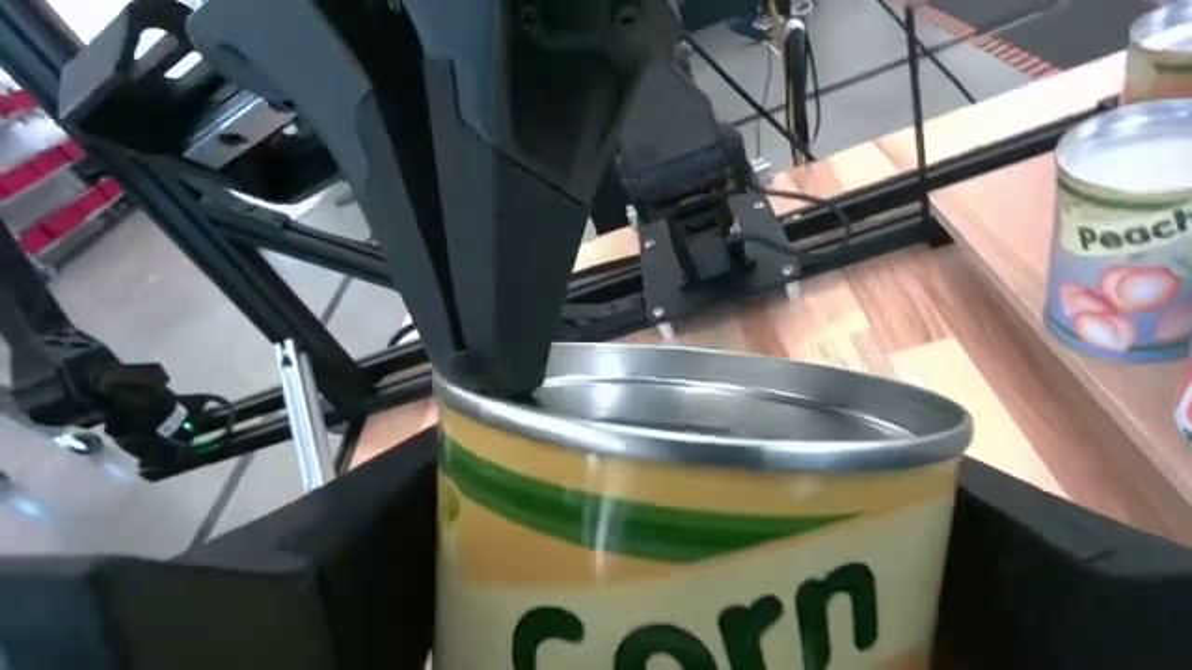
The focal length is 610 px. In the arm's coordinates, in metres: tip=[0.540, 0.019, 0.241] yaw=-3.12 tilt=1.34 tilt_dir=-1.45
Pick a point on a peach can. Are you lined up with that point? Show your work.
Peach can: pixel (1127, 244)
Where the gripper would land if it went straight down: (662, 442)
Offset right in the image ≈ 0.181 m
Offset up in the image ≈ 0.154 m
Image right, in the arm's axes = (cos(yaw), sin(yaw)) = (cos(-3.12), sin(-3.12)) = (-1.000, -0.022)
Image up, in the arm's axes = (-sin(yaw), cos(yaw)) = (0.022, -1.000)
Move = offset right × image right + offset up × image up = 0.181 × (-1.000, -0.022) + 0.154 × (0.022, -1.000) = (-0.178, -0.158) m
Target = tip + move = (0.540, 0.019) + (-0.178, -0.158) = (0.362, -0.139) m
Length of the move = √((-0.178)² + (-0.158)²) = 0.238 m
Lined up (within 0.02 m)? 0.238 ≥ 0.02, so no
